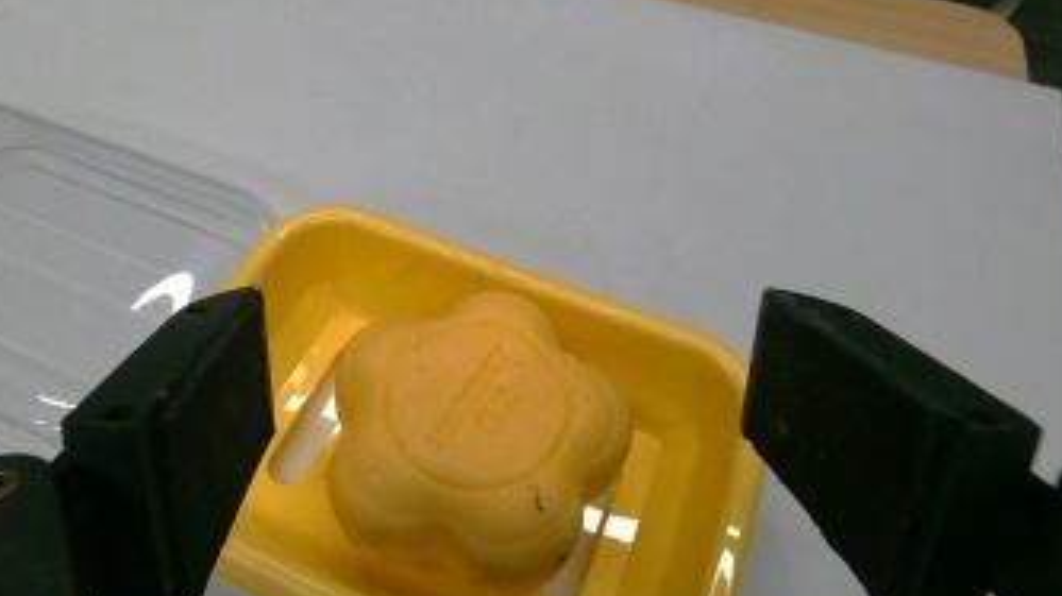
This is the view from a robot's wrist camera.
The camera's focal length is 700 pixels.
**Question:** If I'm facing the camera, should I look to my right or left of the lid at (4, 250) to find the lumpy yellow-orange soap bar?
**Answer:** Left

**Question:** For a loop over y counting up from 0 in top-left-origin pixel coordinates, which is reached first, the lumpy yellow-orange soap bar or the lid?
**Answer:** The lid

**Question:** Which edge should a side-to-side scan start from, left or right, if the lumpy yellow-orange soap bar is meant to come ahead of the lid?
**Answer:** Right

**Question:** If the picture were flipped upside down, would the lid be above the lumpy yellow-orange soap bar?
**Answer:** No

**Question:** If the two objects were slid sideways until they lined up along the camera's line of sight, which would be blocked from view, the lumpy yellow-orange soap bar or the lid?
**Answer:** The lid

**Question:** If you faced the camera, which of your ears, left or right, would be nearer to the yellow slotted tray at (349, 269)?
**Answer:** Right

